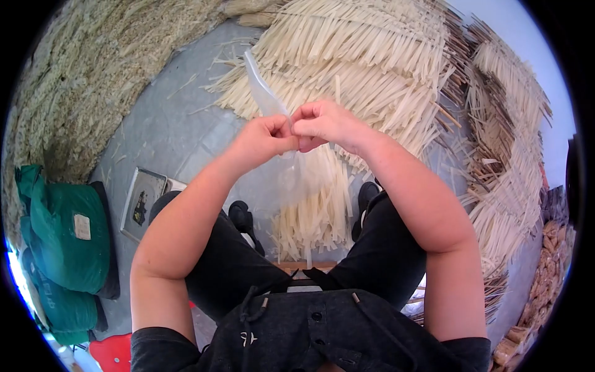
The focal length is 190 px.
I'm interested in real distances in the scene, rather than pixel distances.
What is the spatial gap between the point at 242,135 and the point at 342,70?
0.720 meters

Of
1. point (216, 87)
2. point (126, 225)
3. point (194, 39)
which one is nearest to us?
point (126, 225)

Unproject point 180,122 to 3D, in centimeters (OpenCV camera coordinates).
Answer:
(-59.2, -32.1, 86.1)

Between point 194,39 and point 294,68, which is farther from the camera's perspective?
point 194,39

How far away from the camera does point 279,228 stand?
0.707 metres

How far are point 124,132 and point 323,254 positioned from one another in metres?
1.386

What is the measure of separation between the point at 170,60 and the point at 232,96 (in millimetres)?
774

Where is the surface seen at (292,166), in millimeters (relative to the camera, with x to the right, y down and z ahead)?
(4, -61, 736)

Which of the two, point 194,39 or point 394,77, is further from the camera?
point 194,39

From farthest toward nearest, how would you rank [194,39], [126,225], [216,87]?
[194,39]
[216,87]
[126,225]

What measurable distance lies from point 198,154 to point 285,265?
24.17 inches

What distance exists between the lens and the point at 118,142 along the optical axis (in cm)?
84.1

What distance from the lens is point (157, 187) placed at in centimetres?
66.9

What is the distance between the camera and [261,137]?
26.0cm

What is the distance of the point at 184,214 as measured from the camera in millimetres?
219

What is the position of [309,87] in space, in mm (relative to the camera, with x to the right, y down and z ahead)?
(85, -441, 803)

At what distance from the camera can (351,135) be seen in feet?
0.765

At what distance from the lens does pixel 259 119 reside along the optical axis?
0.872ft

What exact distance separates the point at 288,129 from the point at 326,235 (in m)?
0.516

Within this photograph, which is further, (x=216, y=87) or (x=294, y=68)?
(x=216, y=87)

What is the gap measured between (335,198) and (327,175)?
0.299 ft

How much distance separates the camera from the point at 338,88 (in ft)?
2.457

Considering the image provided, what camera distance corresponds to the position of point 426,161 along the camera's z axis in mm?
780
